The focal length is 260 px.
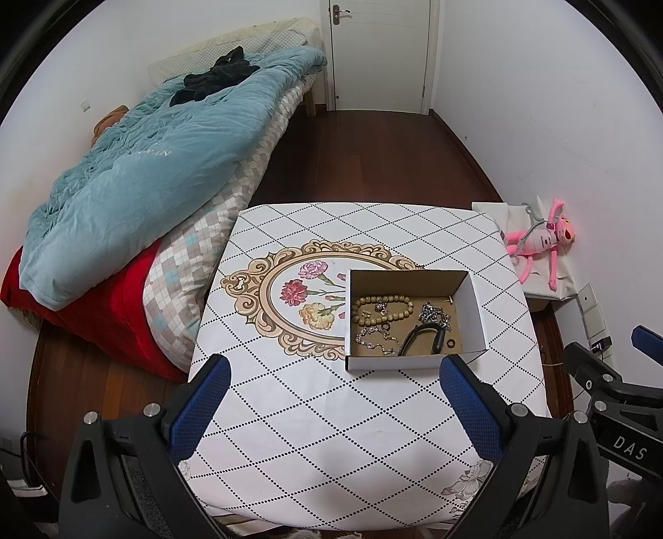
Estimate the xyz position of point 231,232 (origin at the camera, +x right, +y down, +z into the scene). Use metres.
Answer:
(-0.214, -0.102, 0.499)

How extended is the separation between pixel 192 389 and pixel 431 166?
165.0cm

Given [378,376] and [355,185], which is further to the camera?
[355,185]

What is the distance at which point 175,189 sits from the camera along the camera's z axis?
408mm

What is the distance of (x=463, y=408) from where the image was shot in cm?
8.3

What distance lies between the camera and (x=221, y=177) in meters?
0.518

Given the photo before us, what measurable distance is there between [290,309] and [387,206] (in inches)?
11.64

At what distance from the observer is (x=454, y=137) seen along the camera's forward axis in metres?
1.513

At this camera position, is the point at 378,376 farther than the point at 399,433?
Yes

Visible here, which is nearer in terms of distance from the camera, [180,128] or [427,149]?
[180,128]

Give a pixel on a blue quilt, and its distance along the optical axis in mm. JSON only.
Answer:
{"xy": [145, 166], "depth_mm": 371}

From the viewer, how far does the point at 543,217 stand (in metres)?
0.704

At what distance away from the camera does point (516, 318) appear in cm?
35.5

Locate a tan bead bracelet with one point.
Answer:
(383, 309)

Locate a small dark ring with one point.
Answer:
(451, 343)

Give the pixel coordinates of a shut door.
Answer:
(379, 54)

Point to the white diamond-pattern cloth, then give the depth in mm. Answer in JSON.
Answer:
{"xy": [315, 406], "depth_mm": 308}

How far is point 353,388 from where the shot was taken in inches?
12.61

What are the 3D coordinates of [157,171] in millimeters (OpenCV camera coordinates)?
(-351, -220, 383)

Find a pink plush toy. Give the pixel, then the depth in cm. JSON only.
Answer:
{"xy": [539, 241], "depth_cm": 68.0}

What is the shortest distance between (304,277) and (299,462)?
28.4 centimetres

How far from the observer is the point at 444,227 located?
475 mm

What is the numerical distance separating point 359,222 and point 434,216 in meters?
0.162
